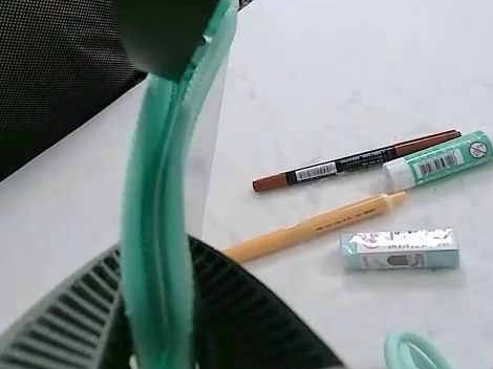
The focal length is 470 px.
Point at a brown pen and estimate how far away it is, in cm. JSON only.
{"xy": [352, 163], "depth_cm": 31.7}
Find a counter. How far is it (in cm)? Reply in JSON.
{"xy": [394, 22], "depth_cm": 42.7}
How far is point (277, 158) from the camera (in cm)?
35.9
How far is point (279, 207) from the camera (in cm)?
32.3
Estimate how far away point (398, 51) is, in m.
0.395
